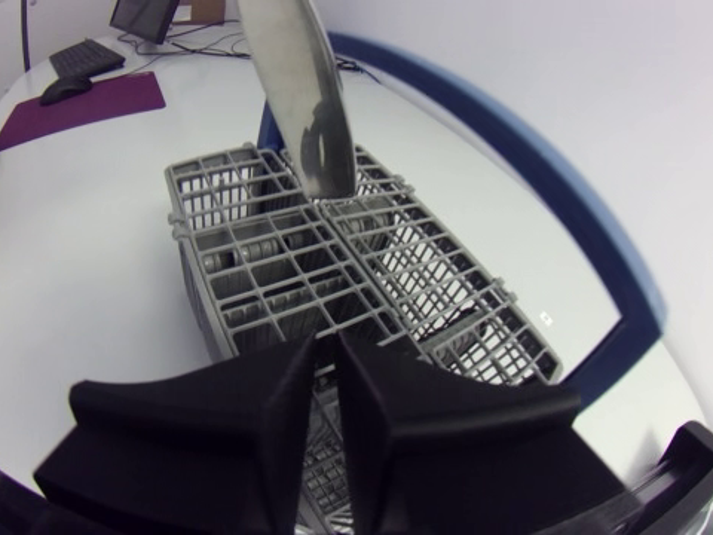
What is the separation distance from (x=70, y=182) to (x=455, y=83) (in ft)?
1.44

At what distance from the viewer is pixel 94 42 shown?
0.63 meters

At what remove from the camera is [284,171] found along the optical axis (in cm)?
19.5

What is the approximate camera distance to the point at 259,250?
150 millimetres

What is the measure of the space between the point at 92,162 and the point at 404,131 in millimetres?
536

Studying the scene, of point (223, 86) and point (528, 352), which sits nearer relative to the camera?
point (528, 352)

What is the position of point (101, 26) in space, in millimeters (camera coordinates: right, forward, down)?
(-1679, 1324, -1615)

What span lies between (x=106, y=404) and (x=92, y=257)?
0.30m

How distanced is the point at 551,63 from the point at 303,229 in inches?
23.94

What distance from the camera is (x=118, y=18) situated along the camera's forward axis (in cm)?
70.8

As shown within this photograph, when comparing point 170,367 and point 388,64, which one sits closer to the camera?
point 388,64

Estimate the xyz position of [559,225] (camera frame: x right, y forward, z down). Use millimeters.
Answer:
(376, 540, -72)

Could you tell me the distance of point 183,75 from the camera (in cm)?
58.2

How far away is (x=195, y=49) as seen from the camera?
2.333 feet

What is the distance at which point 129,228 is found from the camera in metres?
0.28

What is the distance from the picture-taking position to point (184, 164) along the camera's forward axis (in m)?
0.17

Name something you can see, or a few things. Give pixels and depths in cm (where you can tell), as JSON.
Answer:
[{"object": "blue handle", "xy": [523, 149], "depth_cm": 7.5}, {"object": "cutlery basket", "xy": [312, 268]}]

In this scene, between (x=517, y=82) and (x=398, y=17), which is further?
(x=398, y=17)
